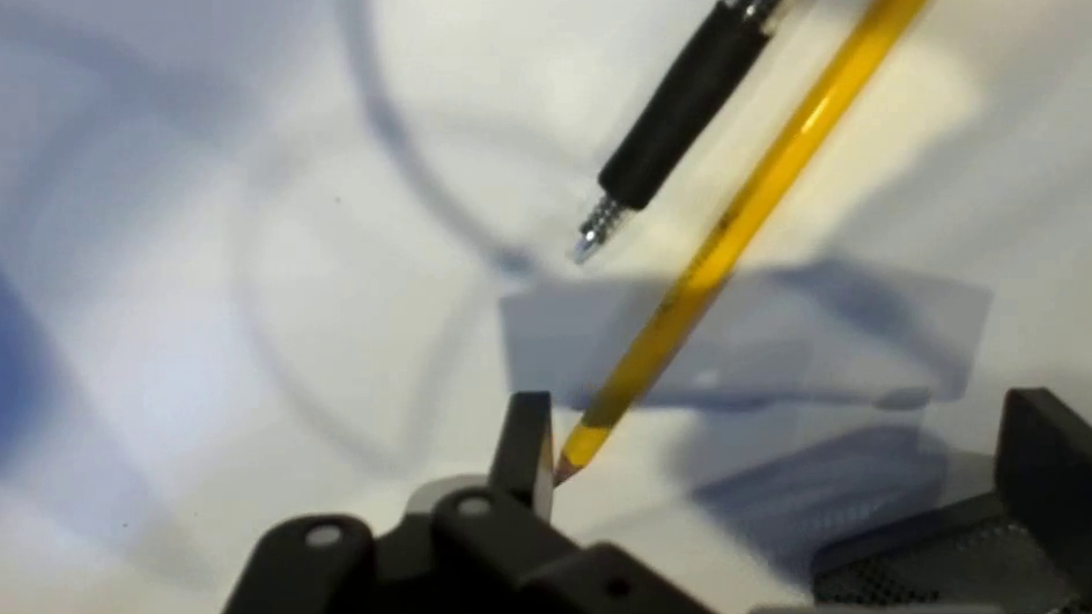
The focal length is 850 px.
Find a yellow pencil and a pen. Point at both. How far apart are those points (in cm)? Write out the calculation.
Yellow pencil: at (721, 248), depth ≈ 16.8 cm
Pen: at (721, 51), depth ≈ 14.5 cm
Offset in the image plane ≈ 3.2 cm
Depth offset = 16.8 − 14.5 = 2.3 cm
Straight-line distance = √(offset in the image plane² + depth offset²) = √(3.2² + 2.3²) = 3.9 cm
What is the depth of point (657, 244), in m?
0.172
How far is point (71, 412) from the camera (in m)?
0.192
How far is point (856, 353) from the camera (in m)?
0.184
